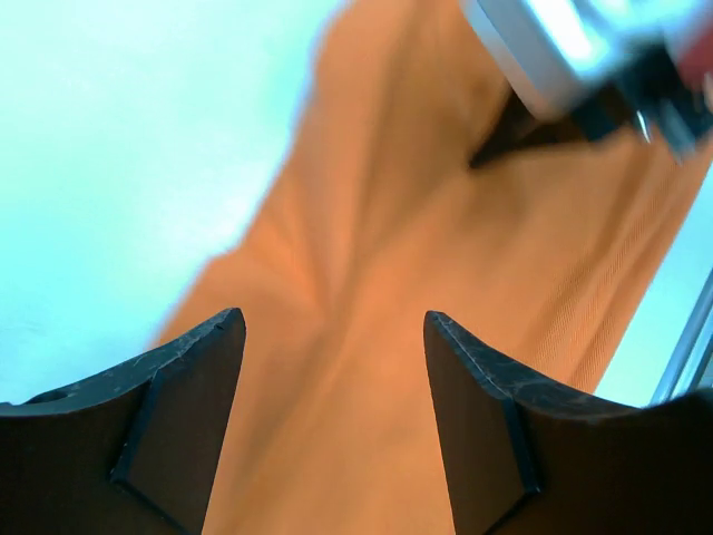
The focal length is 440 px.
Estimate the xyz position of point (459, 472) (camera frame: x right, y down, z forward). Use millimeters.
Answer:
(26, 47, 102)

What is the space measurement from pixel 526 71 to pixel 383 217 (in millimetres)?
149

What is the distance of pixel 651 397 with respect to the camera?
0.305 m

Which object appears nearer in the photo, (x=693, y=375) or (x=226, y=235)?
(x=226, y=235)

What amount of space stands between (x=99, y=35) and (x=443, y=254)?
23.0cm

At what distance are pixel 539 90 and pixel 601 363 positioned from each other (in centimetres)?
23.7

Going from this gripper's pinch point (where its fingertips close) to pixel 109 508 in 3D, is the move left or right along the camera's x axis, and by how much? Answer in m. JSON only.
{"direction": "left", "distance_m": 0.035}

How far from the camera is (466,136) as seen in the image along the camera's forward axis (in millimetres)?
279

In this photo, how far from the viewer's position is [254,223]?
0.809 ft

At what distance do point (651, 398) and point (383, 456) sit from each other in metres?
0.200

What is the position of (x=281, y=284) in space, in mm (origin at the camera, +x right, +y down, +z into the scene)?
(-37, 7, 241)

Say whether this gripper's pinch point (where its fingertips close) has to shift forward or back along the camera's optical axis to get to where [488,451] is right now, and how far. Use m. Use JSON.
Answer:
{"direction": "back", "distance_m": 0.068}

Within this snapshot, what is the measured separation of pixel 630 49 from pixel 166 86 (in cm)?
22.2

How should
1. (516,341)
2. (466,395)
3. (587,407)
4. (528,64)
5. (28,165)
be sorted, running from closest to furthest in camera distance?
(587,407), (466,395), (528,64), (28,165), (516,341)

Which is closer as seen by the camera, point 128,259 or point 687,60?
point 687,60

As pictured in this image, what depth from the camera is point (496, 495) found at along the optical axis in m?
0.077

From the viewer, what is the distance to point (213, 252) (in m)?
0.240

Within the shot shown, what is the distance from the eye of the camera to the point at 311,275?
0.819ft

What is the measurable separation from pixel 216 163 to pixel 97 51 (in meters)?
0.085

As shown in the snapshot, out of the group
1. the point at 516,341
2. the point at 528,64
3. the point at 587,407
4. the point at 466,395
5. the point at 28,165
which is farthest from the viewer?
the point at 516,341

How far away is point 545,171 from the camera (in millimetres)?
293

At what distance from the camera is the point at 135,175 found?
23.3 centimetres

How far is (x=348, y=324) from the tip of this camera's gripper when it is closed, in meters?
0.102

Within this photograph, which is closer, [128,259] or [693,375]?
[128,259]

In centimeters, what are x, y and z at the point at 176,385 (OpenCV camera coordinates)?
(-3.8, 2.5, 9.5)

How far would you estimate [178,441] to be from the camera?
9.7 centimetres

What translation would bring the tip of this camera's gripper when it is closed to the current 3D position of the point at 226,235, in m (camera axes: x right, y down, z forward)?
(-0.062, -0.037, 0.093)
